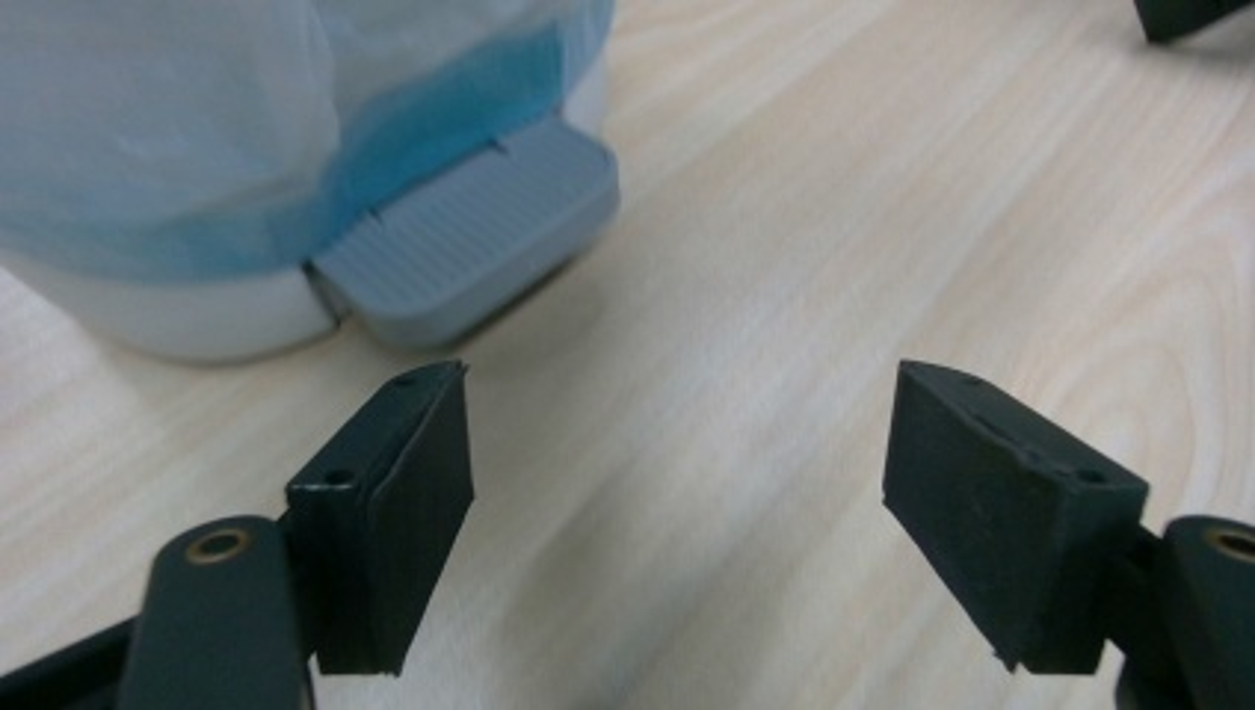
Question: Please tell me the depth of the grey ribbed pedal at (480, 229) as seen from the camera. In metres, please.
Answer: 0.141 metres

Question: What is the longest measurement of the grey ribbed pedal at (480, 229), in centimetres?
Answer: 7.0 centimetres

